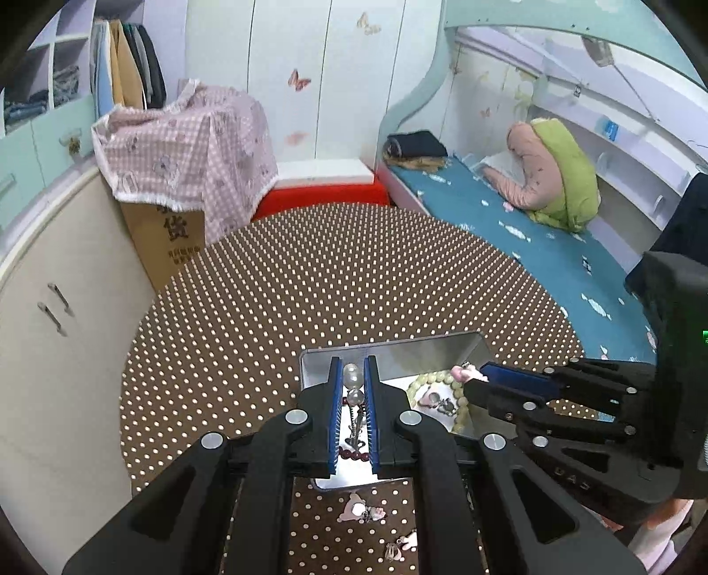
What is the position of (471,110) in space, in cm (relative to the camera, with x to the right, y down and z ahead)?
(78.5, -125.6, 140.9)

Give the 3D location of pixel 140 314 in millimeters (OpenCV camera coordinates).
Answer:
(-898, 73, 889)

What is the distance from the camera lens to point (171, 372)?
22.5cm

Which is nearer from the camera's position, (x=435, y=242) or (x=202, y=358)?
(x=202, y=358)

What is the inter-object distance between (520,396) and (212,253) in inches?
15.36

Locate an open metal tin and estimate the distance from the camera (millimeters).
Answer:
[398, 350], 204 millimeters

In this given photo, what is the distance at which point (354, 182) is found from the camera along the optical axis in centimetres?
137.2

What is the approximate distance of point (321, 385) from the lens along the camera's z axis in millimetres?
101

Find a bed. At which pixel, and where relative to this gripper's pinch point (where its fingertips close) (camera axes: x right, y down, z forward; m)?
(509, 230), offset (0.699, -0.335, 0.948)

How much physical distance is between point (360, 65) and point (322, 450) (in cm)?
170.1

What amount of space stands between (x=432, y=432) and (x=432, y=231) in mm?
404

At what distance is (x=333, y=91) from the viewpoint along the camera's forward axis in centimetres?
122.2

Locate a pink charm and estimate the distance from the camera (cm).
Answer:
(361, 513), 15.9 cm

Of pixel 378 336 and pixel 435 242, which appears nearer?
pixel 378 336

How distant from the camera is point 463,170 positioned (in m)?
1.528

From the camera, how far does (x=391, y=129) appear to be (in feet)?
4.716

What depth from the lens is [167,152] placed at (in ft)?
2.039

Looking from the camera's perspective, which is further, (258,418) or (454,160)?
(454,160)

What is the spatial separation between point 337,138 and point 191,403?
1.634 metres

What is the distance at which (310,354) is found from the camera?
185mm
